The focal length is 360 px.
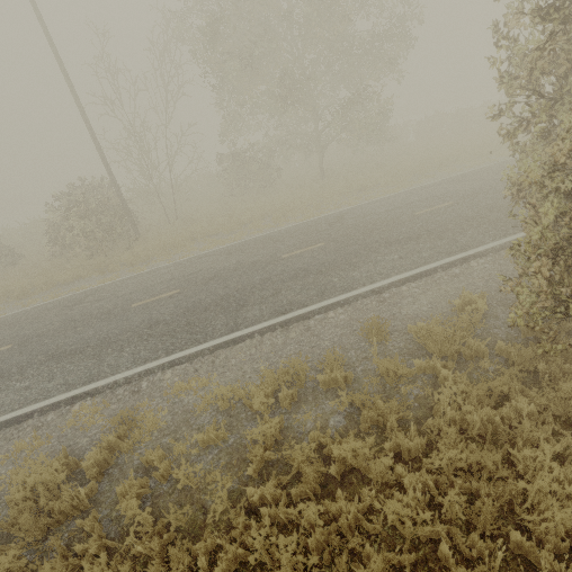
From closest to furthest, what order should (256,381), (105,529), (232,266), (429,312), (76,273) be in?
(105,529) → (256,381) → (429,312) → (232,266) → (76,273)

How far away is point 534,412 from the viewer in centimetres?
489

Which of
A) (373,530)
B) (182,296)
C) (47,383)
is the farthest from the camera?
(182,296)

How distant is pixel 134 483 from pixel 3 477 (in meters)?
3.00

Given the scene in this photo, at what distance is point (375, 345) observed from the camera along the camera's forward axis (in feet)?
22.4

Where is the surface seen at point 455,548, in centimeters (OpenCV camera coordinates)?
(194, 300, 388)

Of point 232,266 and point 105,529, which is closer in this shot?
point 105,529

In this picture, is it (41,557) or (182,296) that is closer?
(41,557)

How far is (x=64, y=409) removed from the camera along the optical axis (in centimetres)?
790

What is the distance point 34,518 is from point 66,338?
616 cm

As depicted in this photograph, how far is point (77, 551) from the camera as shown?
4814 mm

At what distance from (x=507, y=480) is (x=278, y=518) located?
295 centimetres

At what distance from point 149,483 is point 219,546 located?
5.31 ft

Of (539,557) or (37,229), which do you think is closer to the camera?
(539,557)

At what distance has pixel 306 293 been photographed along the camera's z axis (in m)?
9.51

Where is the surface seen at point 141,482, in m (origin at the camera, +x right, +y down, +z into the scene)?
(-2.15, 2.94, 5.39)

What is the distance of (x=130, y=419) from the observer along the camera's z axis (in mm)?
7087

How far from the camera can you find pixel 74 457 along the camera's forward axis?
607 cm

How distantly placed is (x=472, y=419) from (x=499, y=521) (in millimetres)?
1557

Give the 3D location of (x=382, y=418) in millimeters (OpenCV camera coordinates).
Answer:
(1548, 2120, 5596)

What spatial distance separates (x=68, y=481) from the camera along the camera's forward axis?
239 inches

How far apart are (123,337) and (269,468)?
20.2 ft

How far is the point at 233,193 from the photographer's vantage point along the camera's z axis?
85.2ft
